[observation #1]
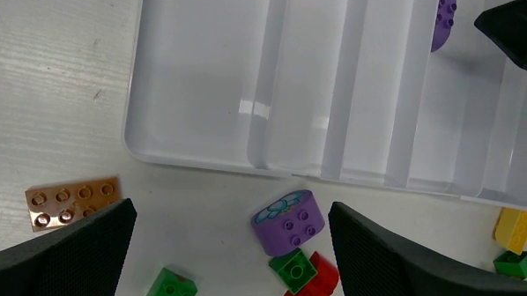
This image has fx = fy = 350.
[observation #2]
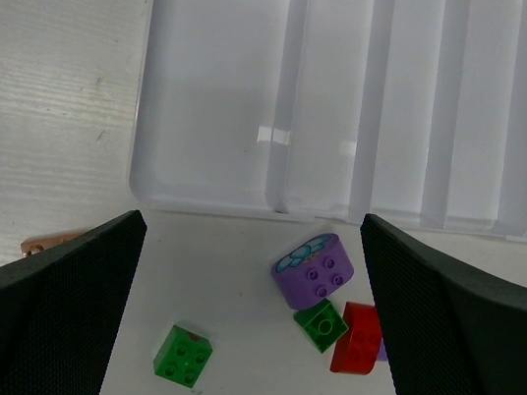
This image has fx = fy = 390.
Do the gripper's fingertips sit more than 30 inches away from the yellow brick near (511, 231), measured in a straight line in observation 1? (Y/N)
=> N.
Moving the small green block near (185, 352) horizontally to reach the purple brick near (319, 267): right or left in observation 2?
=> Right.
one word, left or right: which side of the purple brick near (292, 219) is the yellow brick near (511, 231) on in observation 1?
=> Right.
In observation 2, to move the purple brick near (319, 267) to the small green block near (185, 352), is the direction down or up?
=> Down.
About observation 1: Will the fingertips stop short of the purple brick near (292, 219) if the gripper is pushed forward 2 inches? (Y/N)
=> Y.
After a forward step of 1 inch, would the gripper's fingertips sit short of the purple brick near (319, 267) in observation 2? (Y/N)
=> Y.
